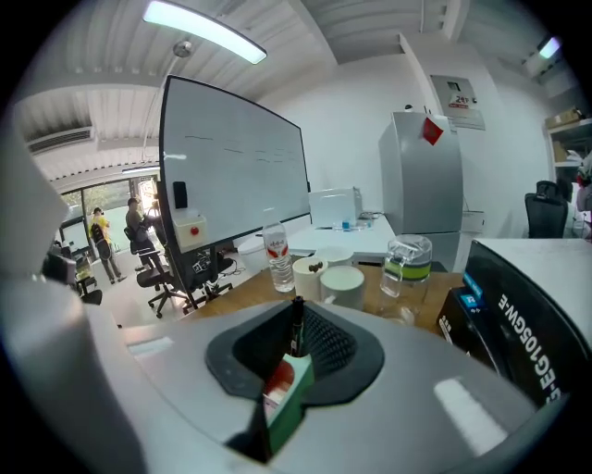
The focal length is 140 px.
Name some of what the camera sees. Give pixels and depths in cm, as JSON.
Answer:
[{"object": "large whiteboard", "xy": [231, 176], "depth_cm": 70.6}, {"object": "tall grey cabinet", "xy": [421, 176], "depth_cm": 71.2}]

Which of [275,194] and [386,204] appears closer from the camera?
[275,194]

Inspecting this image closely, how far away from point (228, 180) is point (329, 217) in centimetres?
65.1

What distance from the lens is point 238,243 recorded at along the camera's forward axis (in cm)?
304.6

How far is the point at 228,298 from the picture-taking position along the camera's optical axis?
368 mm

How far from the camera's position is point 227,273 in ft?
6.654

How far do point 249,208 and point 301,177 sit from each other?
2.331ft

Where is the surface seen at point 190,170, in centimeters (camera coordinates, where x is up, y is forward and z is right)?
(29.2, 51.6, -49.7)

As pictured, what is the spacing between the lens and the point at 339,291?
0.217m

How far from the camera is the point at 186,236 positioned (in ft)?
1.487

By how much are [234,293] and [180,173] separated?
56.5 cm

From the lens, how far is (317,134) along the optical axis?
1577 millimetres

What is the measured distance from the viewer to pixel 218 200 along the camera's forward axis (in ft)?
2.132

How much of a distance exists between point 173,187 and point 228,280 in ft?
5.962

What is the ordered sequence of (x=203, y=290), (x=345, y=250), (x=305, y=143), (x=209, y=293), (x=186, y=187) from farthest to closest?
(x=305, y=143)
(x=203, y=290)
(x=209, y=293)
(x=186, y=187)
(x=345, y=250)

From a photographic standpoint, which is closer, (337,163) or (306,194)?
(306,194)

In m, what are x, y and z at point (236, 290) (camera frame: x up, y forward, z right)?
(-0.178, 0.406, -0.197)

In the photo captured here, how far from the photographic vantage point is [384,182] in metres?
1.216
